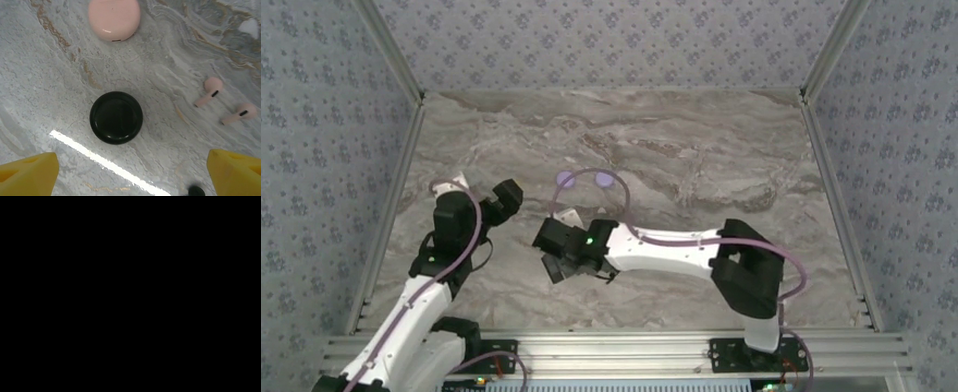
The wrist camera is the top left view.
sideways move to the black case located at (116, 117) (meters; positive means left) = 0.014
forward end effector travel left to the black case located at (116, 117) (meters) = 0.054
